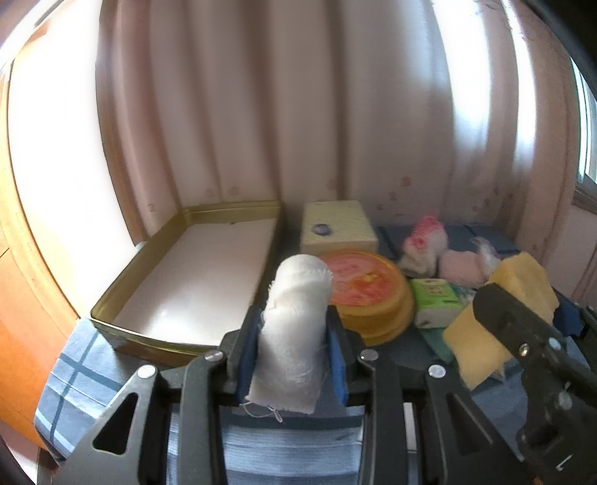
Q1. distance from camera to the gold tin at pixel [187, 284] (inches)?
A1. 11.0 inches.

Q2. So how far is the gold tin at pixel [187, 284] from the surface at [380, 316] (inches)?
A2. 9.4 inches.

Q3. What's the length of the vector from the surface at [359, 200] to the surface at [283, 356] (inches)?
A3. 13.1 inches.

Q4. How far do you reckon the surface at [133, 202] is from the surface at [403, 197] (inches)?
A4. 21.2 inches.

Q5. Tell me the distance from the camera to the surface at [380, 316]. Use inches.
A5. 6.7 inches.

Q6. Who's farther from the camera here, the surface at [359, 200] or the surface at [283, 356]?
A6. The surface at [359, 200].

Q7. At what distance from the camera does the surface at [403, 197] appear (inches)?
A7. 14.2 inches.

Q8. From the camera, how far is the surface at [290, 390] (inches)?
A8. 3.3 inches.

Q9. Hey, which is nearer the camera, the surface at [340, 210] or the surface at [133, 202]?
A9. The surface at [340, 210].

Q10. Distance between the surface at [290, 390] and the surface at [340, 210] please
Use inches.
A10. 10.9 inches.

